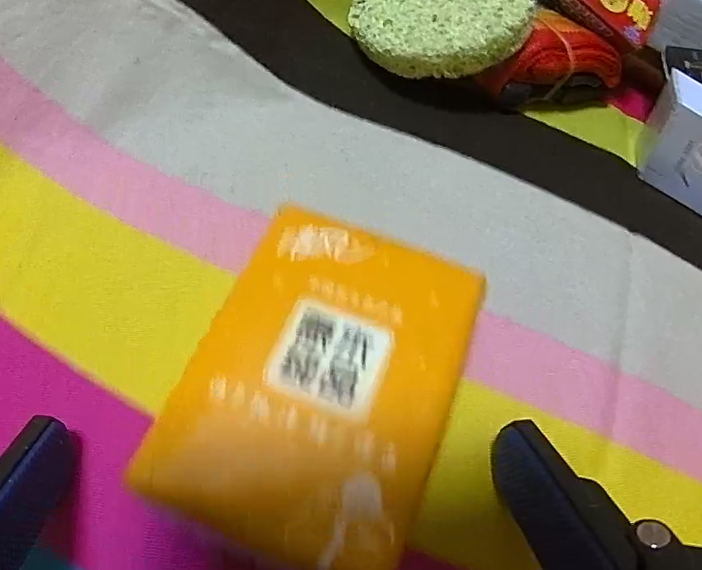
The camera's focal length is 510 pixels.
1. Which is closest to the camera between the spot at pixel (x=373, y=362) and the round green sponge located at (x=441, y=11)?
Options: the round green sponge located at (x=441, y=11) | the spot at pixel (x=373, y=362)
the spot at pixel (x=373, y=362)
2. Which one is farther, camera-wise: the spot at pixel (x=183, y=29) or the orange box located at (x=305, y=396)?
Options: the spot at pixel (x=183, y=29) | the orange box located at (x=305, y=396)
the spot at pixel (x=183, y=29)
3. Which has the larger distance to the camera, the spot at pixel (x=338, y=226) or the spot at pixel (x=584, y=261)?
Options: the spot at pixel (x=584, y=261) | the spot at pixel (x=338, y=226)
the spot at pixel (x=584, y=261)
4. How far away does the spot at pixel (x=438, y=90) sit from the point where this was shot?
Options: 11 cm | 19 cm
19 cm
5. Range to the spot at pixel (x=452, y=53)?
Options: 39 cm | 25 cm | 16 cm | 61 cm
16 cm
